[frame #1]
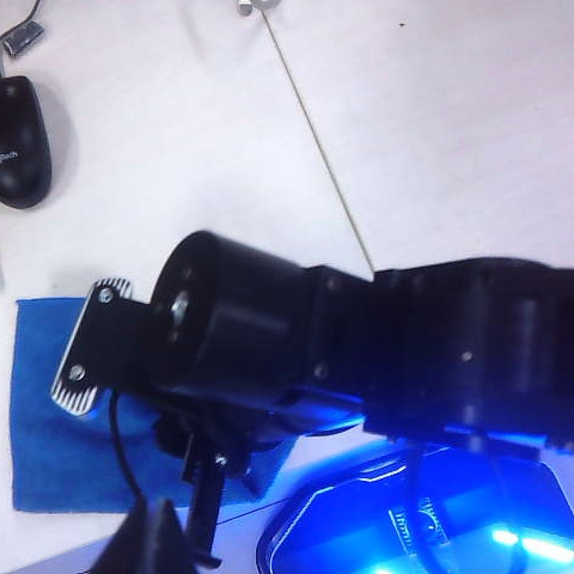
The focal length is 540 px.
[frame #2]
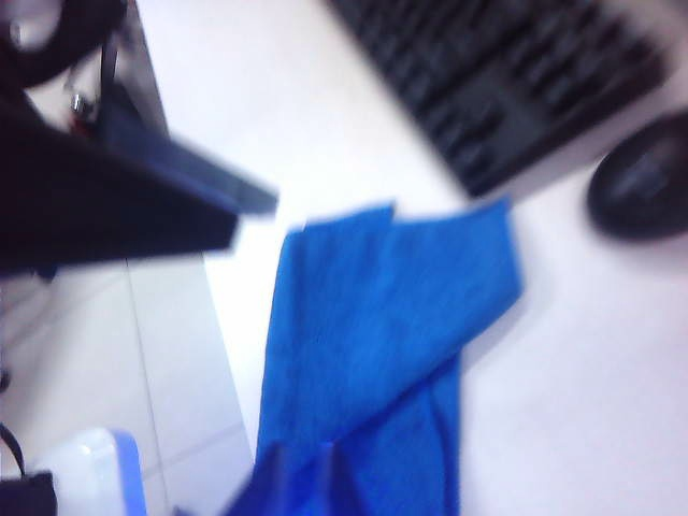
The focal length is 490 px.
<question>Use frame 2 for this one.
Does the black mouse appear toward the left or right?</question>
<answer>right</answer>
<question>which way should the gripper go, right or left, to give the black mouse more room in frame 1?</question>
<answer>right</answer>
